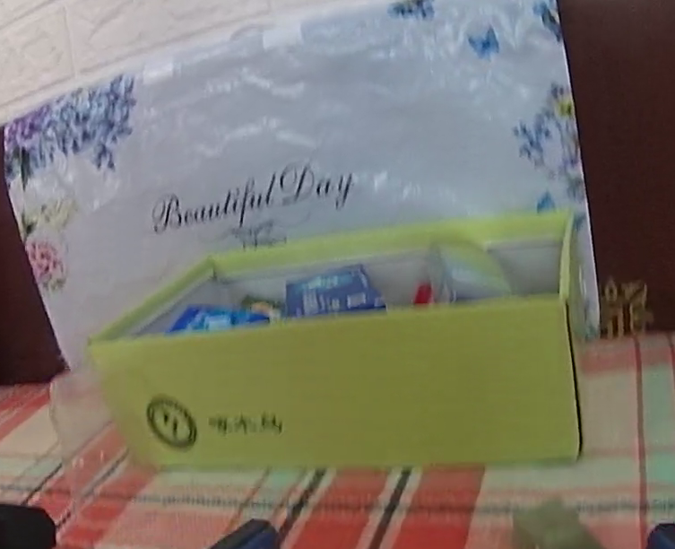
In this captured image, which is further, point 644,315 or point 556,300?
point 644,315

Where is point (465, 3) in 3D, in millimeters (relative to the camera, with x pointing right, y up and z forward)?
(76, 178, 403)

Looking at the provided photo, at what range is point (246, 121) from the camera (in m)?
0.474

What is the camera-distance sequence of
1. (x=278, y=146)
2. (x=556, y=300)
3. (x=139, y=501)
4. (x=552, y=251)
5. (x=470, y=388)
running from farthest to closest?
(x=278, y=146), (x=552, y=251), (x=139, y=501), (x=470, y=388), (x=556, y=300)

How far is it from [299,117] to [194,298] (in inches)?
5.90

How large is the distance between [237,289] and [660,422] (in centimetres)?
32.6

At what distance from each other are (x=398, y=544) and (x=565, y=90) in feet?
0.957

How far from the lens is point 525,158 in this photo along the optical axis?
1.368 ft

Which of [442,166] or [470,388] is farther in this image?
[442,166]

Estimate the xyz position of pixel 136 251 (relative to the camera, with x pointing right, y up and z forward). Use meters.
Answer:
(-0.168, 0.022, 0.540)

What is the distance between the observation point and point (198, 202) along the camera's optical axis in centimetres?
50.7

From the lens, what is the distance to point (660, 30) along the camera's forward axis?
0.366m

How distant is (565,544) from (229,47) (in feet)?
1.301

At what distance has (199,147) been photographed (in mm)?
492

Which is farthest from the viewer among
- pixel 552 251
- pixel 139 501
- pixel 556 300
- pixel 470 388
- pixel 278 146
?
pixel 278 146

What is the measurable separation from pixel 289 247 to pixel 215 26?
18.3 centimetres

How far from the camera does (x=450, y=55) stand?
1.361 ft

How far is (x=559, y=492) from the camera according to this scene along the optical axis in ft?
0.941

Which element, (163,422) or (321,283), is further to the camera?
(321,283)

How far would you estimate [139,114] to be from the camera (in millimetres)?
501

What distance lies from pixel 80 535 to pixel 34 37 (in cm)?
43.5

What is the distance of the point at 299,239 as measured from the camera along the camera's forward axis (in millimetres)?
488

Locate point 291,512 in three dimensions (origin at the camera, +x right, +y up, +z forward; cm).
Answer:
(-2.6, -11.9, 32.2)
